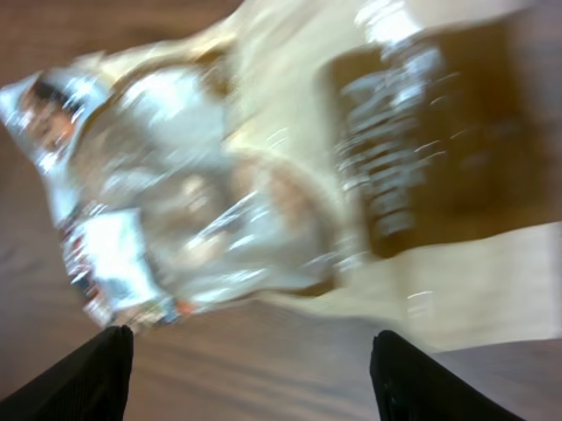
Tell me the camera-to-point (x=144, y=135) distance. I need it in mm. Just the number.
169
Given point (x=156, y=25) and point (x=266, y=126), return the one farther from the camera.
point (x=156, y=25)
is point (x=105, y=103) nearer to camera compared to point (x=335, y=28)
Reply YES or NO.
NO.
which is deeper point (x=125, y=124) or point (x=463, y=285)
point (x=125, y=124)
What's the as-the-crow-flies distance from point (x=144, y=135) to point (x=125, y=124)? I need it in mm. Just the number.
12
